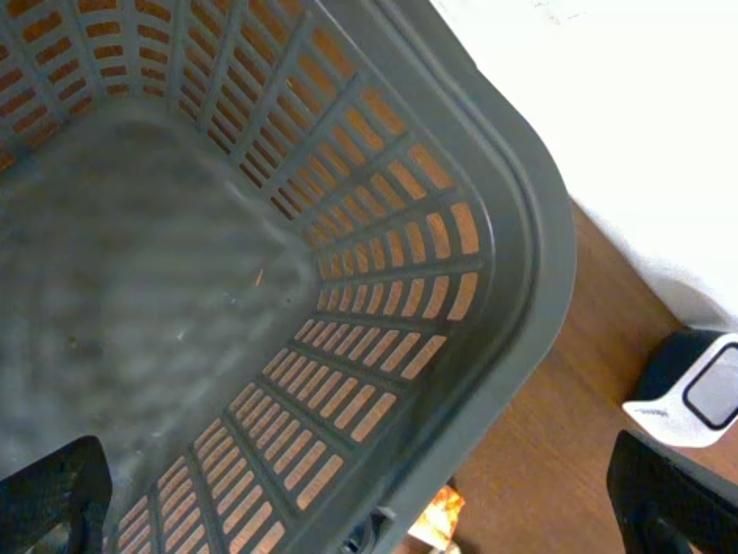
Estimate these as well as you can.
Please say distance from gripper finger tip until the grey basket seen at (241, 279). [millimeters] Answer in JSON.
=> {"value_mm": 343}
